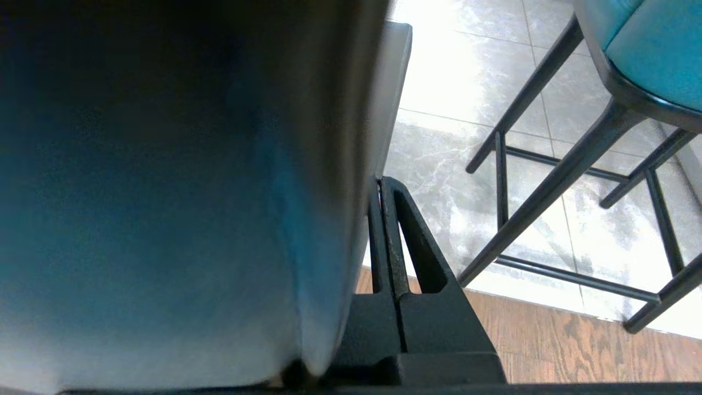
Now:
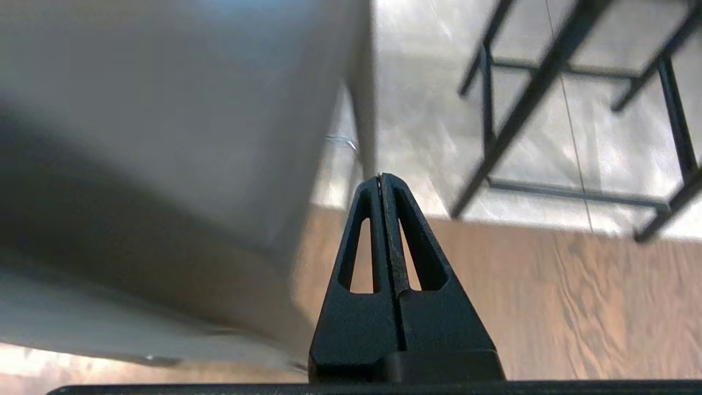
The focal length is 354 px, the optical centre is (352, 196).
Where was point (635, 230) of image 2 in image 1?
[624, 318]
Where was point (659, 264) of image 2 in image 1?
[647, 355]
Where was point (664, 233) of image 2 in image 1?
[650, 324]
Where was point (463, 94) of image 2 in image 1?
[469, 171]
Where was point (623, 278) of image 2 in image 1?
[616, 365]
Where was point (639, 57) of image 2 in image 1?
[620, 162]
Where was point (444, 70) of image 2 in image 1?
[454, 147]
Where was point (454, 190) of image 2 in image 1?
[460, 258]
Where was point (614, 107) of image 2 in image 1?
[602, 203]
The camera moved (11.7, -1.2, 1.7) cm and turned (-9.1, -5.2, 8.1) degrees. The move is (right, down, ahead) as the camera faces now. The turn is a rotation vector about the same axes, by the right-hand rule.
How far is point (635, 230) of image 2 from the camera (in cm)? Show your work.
In image 1: (624, 318)
Lens distortion: small
With the camera's turn undone = (624, 318) rotated by (9.1, 5.2, -8.1) degrees = (680, 222)
Disparity in x = 680 − 635 = 45 px
Pixels from centre = 680 − 352 = 328 px
Depth = (focal length × move right − pixels from centre × move ahead) ÷ disparity = (354 × 11.7 − 328 × 1.7) ÷ 45 = (4141.8 − 557.6) ÷ 45 = 3584.2 ÷ 45 = 79.6 cm
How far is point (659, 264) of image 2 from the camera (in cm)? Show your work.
In image 1: (647, 355)
Lens distortion: small
With the camera's turn undone = (647, 355) rotated by (9.1, 5.2, -8.1) degrees = (706, 256)
Disparity in x = 706 − 659 = 47 px
Pixels from centre = 706 − 352 = 354 px
Depth = (focal length × move right − pixels from centre × move ahead) ÷ disparity = (354 × 11.7 − 354 × 1.7) ÷ 47 = (4141.8 − 601.8) ÷ 47 = 3540 ÷ 47 = 75.3 cm
